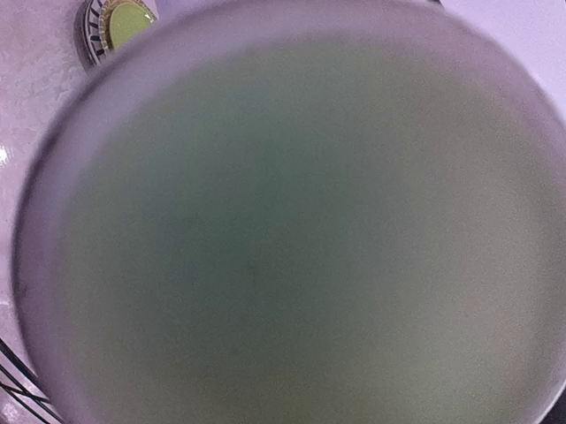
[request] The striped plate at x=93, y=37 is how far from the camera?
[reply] 31.0 cm
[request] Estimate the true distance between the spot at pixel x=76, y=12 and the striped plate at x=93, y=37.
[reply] 7.4 cm
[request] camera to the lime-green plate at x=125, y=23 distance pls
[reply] 35.7 cm
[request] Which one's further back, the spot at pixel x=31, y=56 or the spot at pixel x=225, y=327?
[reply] the spot at pixel x=31, y=56
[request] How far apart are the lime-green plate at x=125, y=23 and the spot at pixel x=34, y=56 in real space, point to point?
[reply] 15.3 cm
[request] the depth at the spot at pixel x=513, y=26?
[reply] 46.3 cm
